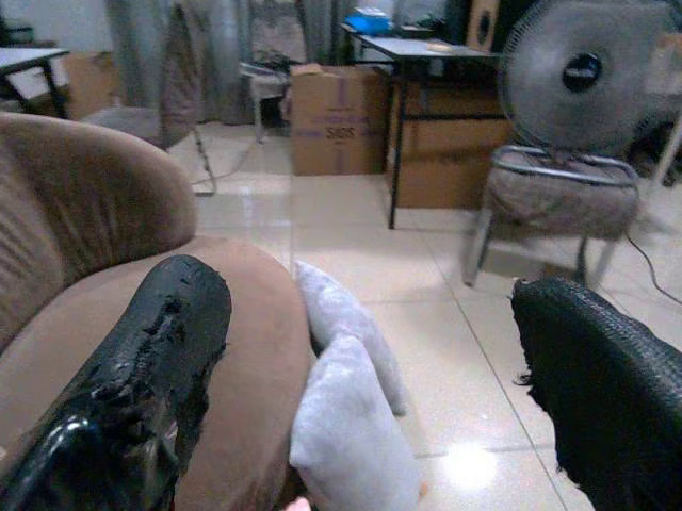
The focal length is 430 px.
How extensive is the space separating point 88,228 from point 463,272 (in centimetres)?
118.0

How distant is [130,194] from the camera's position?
3.012 ft

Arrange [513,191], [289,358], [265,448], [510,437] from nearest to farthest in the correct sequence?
[265,448] → [289,358] → [510,437] → [513,191]

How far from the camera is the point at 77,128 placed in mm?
890

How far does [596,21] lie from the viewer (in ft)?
3.700

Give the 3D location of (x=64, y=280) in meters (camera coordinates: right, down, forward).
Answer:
(-0.552, 0.059, 0.879)

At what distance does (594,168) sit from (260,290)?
109.7 cm

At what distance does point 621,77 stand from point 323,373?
3.623 feet

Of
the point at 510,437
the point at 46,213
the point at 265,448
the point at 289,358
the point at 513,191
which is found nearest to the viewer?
the point at 265,448

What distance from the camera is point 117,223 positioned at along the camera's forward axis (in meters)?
0.921

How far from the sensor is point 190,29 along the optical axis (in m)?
1.443

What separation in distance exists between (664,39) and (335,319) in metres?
1.090

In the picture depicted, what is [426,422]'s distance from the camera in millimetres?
1036

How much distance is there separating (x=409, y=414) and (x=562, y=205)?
71.7cm

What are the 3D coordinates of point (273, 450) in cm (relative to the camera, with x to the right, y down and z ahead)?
(-8.9, 27.6, 60.0)

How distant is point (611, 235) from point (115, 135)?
1277 mm

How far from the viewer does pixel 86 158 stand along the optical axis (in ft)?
2.865

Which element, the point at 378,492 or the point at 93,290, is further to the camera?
the point at 93,290

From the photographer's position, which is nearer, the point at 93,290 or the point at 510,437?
the point at 93,290

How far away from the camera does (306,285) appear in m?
0.915

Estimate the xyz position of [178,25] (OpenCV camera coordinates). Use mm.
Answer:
(-520, -740, 1417)

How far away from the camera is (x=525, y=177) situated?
1.268 m

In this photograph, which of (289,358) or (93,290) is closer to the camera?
(289,358)
